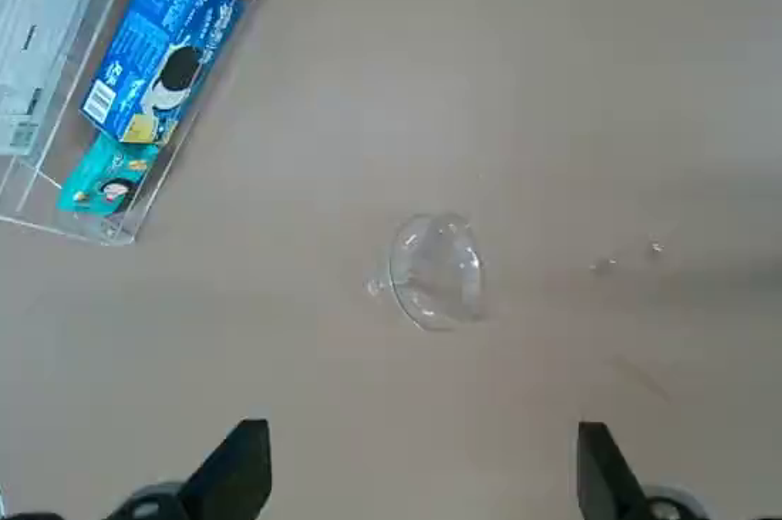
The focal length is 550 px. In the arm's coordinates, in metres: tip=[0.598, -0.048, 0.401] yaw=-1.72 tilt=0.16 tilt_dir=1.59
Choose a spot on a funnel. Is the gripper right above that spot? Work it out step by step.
Funnel: at (440, 272)
Going straight down, the gripper lands at: (518, 243)
Error right in the image ≈ -0.079 m
Error up in the image ≈ -0.031 m
Image right, in the arm's axes = (cos(yaw), sin(yaw)) = (cos(-1.72), sin(-1.72)) = (-0.149, -0.989)
Image up, in the arm's axes = (-sin(yaw), cos(yaw)) = (0.989, -0.149)
Move = error right * image right + error up * image up = -0.079 * (-0.149, -0.989) + (-0.031) * (0.989, -0.149) = (-0.019, 0.083) m
Target = tip + move = (0.598, -0.048) + (-0.019, 0.083) = (0.579, 0.035) m
Distance to move = sqrt((-0.019)^2 + 0.083^2) = 0.085 m
Lined up (within 0.02 m)? 0.085 >= 0.02, so no
